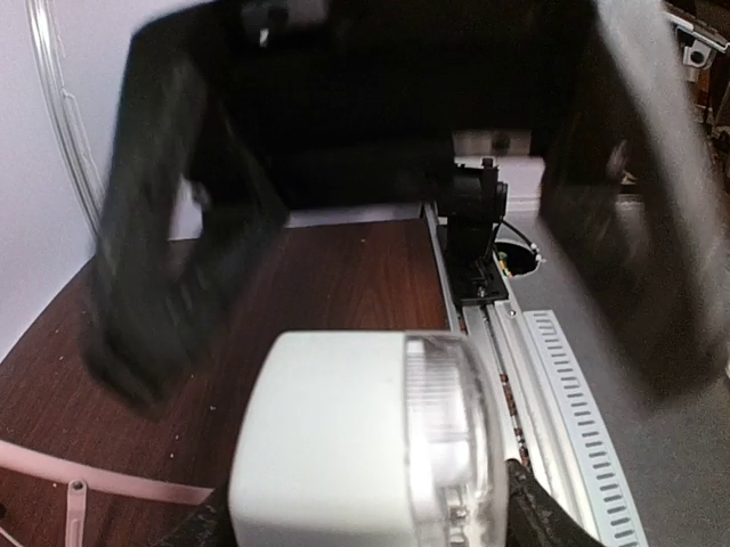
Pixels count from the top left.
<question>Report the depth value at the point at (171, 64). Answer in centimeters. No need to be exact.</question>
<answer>Approximately 5 cm.</answer>
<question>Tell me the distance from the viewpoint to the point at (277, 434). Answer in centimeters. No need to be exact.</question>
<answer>6 cm.</answer>
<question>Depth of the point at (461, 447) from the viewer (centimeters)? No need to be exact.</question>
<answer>Around 6 cm.</answer>
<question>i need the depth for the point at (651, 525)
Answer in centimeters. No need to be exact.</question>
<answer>About 21 cm from the camera.</answer>
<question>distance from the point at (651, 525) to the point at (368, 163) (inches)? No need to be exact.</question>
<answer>About 13 in.</answer>
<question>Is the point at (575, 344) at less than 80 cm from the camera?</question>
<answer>Yes</answer>
